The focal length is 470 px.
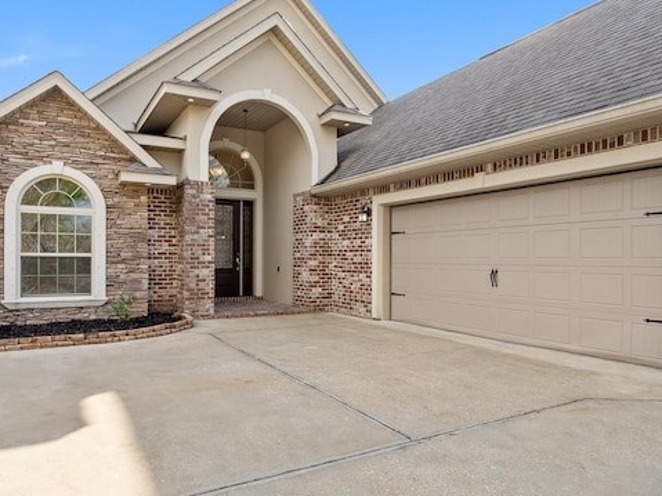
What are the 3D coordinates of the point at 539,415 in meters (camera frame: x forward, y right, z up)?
(3.79, 1.69, -1.36)

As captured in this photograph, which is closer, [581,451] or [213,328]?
[581,451]

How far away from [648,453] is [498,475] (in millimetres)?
1144

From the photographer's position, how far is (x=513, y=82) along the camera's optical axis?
8.26 metres

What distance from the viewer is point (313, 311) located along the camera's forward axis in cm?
1026

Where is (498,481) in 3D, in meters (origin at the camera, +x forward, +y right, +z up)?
(2.66, 0.96, -1.34)

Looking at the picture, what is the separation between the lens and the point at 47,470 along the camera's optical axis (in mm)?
2722

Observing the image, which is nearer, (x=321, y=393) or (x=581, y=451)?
(x=581, y=451)

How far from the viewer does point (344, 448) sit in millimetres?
3087

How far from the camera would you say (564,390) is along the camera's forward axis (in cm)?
451

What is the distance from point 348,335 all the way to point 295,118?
512 cm

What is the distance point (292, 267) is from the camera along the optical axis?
35.7 ft

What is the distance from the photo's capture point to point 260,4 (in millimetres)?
11878

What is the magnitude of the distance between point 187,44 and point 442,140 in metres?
6.68

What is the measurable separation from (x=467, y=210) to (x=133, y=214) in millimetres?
5881

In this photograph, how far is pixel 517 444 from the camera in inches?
126

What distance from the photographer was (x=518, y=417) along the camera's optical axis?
3.73 metres

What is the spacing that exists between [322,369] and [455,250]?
3657 mm

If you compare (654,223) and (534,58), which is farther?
(534,58)

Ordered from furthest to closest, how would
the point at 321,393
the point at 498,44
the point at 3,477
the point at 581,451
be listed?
the point at 498,44 > the point at 321,393 > the point at 581,451 > the point at 3,477

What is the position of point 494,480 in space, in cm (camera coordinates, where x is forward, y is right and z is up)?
(268, 94, -134)

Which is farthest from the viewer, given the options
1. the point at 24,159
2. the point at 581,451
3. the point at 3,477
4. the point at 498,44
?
the point at 498,44

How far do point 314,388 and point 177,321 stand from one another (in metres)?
4.47
